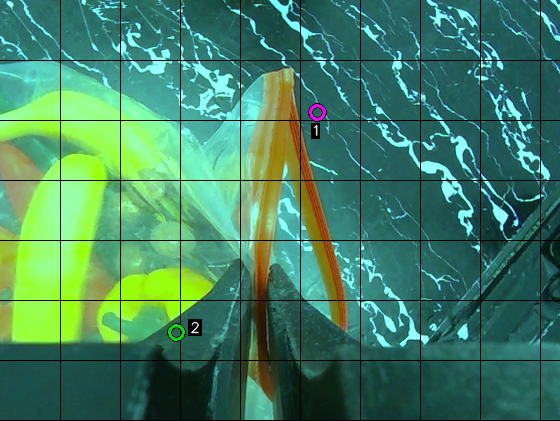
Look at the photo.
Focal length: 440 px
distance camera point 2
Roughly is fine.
3 in
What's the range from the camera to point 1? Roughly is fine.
15 in
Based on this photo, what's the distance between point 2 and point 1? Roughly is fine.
13 in
